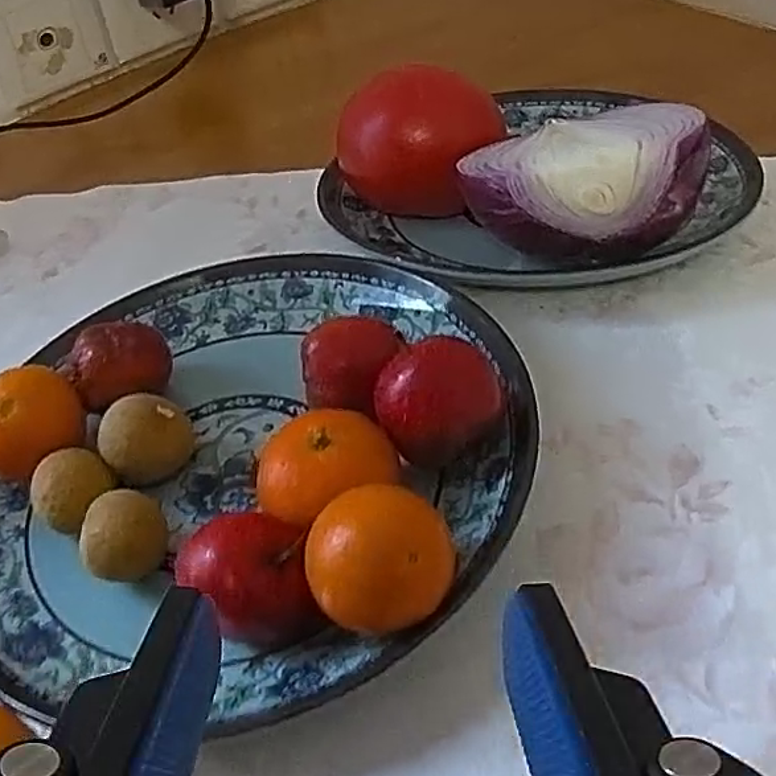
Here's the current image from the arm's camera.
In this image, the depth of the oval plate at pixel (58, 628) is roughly 20 cm.
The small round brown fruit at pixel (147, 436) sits 22 cm from the camera.
